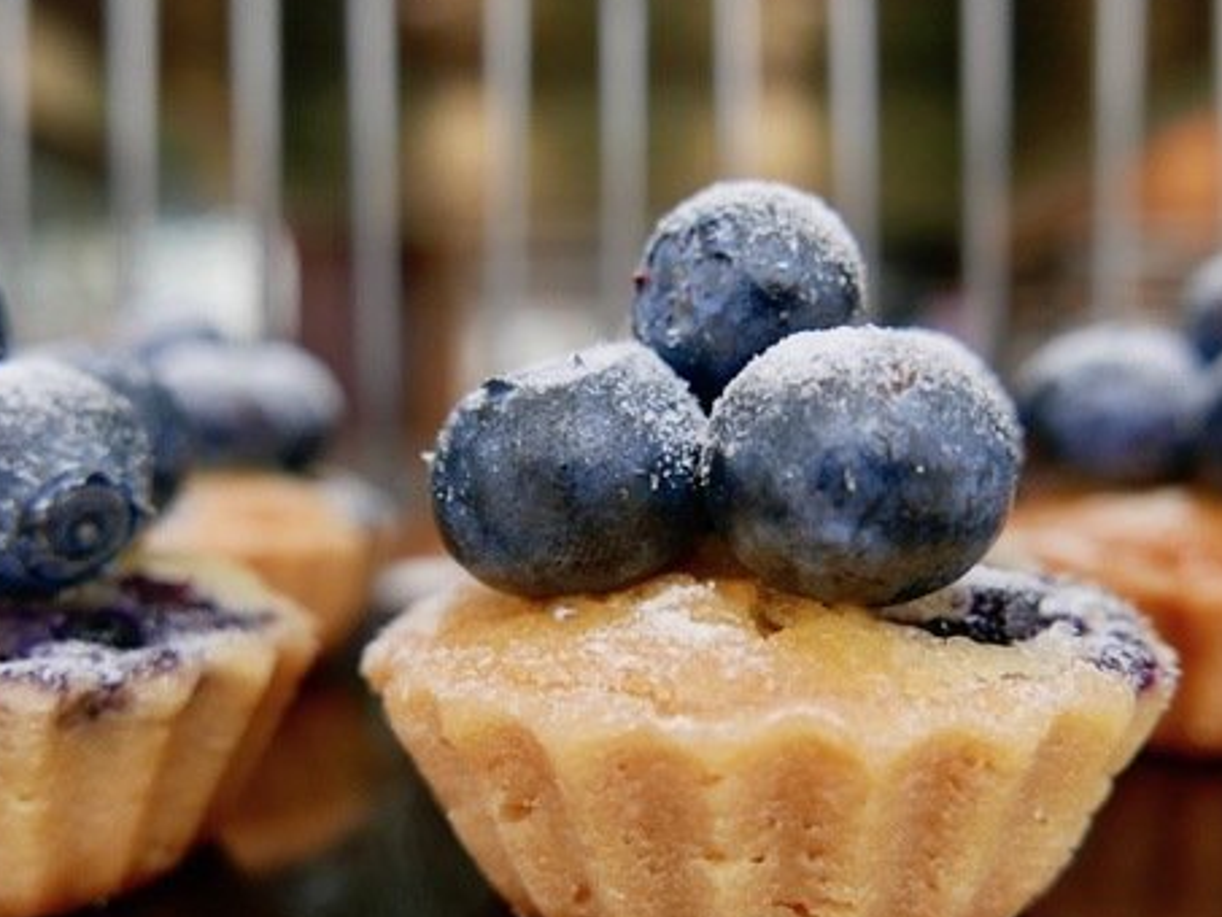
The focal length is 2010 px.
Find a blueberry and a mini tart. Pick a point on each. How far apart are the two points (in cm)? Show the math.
Blueberry: at (861, 462), depth: about 11.3 cm
Mini tart: at (770, 761), depth: about 11.5 cm
Offset across the image: about 1.8 cm
Depth offset = 11.5 - 11.3 = 0.2 cm
Straight-line distance = sqrt(offset across the image^2 + depth offset^2) = sqrt(1.8^2 + 0.2^2) = 1.8 cm
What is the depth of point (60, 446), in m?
0.128
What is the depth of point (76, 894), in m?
0.133
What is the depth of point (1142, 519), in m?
0.175
